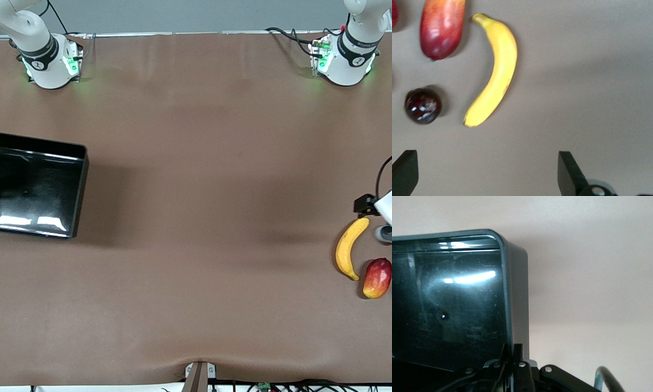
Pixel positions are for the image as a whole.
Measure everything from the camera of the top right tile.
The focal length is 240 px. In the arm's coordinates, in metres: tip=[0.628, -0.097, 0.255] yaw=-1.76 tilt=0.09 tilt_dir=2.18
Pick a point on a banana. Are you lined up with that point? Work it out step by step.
Banana: at (495, 70)
Spot straight below the gripper: (505, 90)
Offset right in the picture ≈ -0.015 m
Offset up in the picture ≈ 0.032 m
Picture right, in the arm's axes = (cos(yaw), sin(yaw)) = (cos(-1.76), sin(-1.76)) = (-0.188, -0.982)
Picture up, in the arm's axes = (-sin(yaw), cos(yaw)) = (0.982, -0.188)
Move = offset right × picture right + offset up × picture up = -0.015 × (-0.188, -0.982) + 0.032 × (0.982, -0.188) = (0.034, 0.009) m
Goal = tip + move = (0.628, -0.097) + (0.034, 0.009) = (0.662, -0.088) m
Distance to move = √(0.034² + 0.009²) = 0.035 m
Lined up (within 0.02 m)? 0.035 ≥ 0.02, so no
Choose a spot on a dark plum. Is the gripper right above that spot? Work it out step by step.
Dark plum: at (423, 106)
Spot straight below the gripper: (505, 90)
Offset right in the picture ≈ -0.130 m
Offset up in the picture ≈ -0.021 m
Picture right, in the arm's axes = (cos(yaw), sin(yaw)) = (cos(-1.76), sin(-1.76)) = (-0.188, -0.982)
Picture up, in the arm's axes = (-sin(yaw), cos(yaw)) = (0.982, -0.188)
Move = offset right × picture right + offset up × picture up = -0.130 × (-0.188, -0.982) + (-0.021) × (0.982, -0.188) = (0.004, 0.132) m
Goal = tip + move = (0.628, -0.097) + (0.004, 0.132) = (0.632, 0.035) m
Distance to move = √(0.004² + 0.132²) = 0.132 m
Lined up (within 0.02 m)? 0.132 ≥ 0.02, so no
